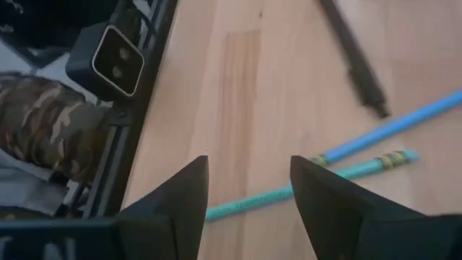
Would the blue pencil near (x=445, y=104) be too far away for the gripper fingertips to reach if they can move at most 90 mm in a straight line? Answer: Yes.
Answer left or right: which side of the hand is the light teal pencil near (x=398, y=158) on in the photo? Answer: Right.
